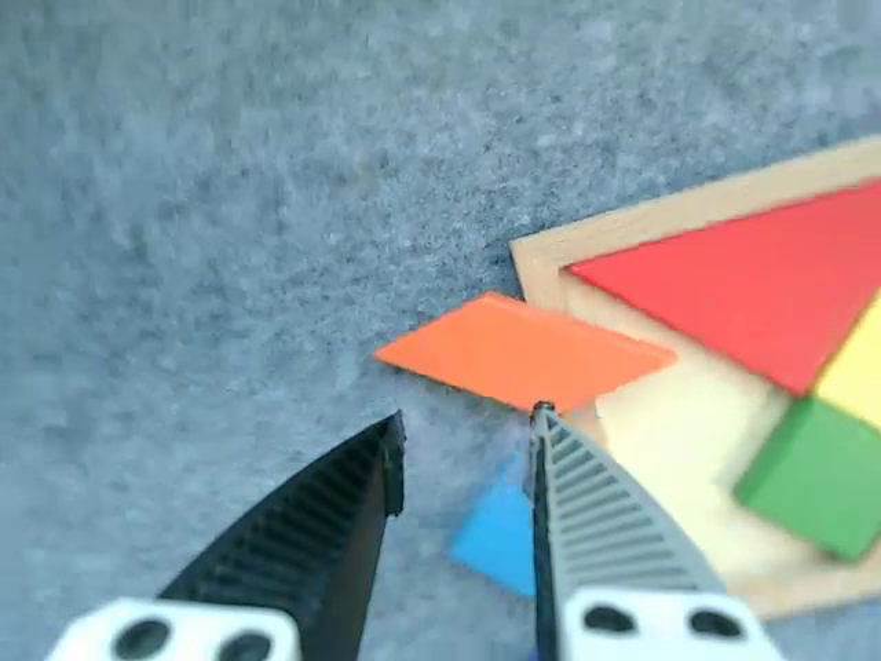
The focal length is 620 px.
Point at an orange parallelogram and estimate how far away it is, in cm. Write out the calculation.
Pixel: (522, 353)
Opposite edges: (509, 403), (540, 309)
Apparent span = sqrt((540 - 509)**2 + (403 - 309)**2) = 99 px
True span ~ 2.6 cm
Depth = focal length * true span / apparent span = 620 * 2.6 / 99 = 16.3 cm
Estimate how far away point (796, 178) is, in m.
0.14
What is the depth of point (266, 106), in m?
0.16
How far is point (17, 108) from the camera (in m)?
0.16
